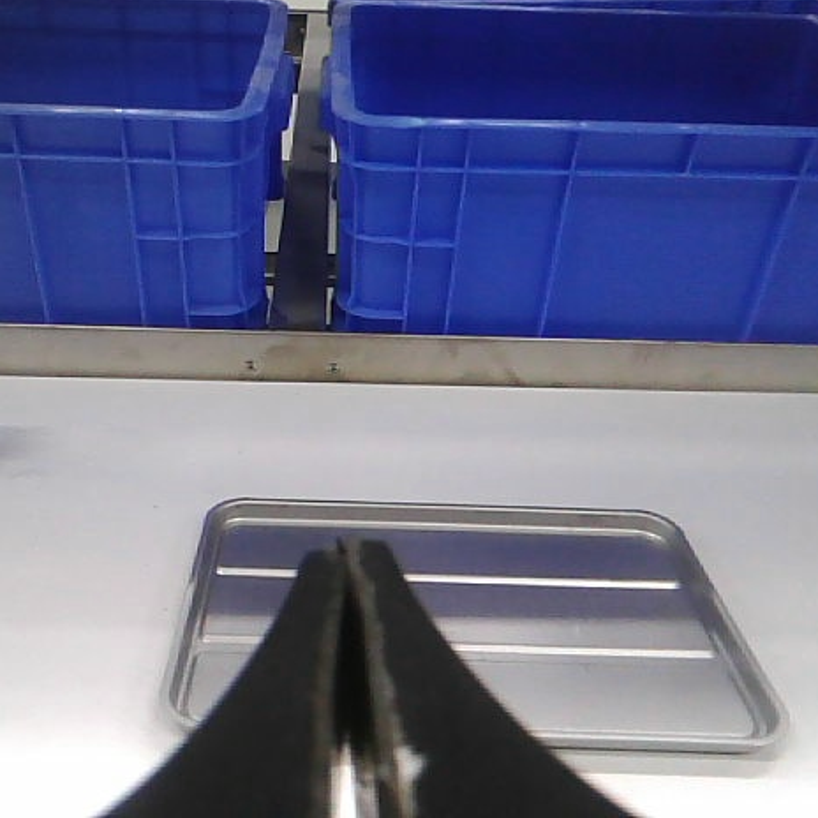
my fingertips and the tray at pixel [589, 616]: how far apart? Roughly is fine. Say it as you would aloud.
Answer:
Thirty centimetres.
